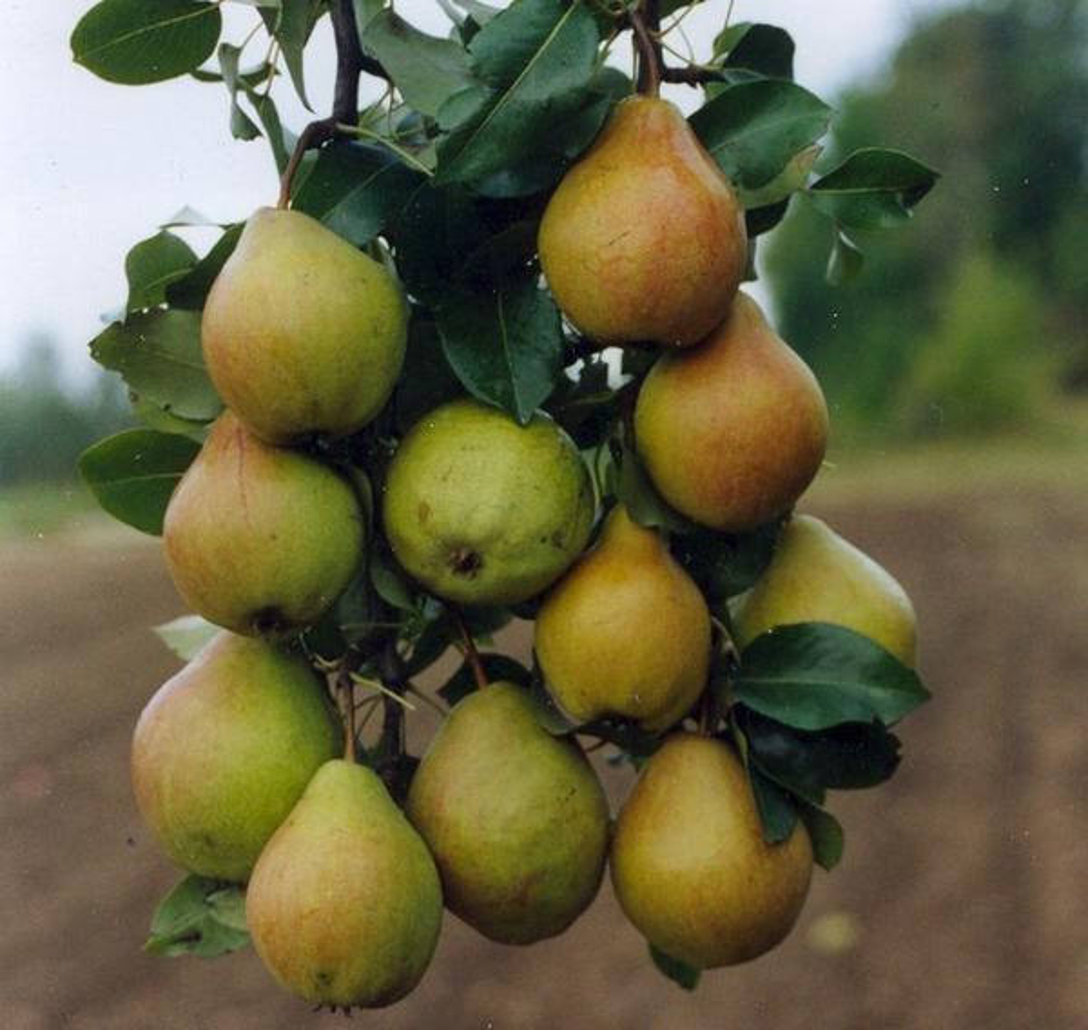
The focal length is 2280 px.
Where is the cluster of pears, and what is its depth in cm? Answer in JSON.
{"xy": [488, 546], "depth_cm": 77.3}
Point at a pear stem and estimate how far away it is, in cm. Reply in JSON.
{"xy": [349, 706], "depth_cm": 80.7}
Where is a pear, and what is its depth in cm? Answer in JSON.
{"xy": [510, 818], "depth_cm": 78.4}
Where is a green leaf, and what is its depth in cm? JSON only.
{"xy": [825, 679], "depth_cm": 80.0}
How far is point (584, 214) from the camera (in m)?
0.755
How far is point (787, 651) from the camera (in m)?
0.808
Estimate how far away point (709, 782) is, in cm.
80.5
